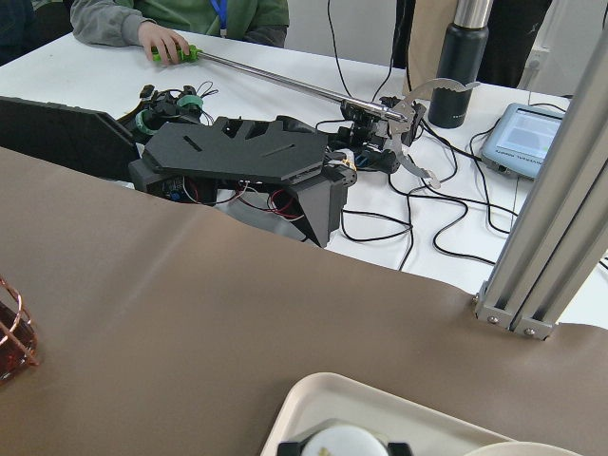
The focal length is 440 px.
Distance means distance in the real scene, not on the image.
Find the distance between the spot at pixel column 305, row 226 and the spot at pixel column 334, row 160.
5.5 inches

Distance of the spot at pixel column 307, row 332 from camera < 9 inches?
No

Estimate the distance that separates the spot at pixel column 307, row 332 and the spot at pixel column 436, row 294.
5.4 inches

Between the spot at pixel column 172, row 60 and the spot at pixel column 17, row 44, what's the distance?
33.7 inches

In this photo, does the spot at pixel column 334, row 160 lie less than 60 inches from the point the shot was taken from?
Yes

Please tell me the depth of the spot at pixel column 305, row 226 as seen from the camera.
24.1 inches

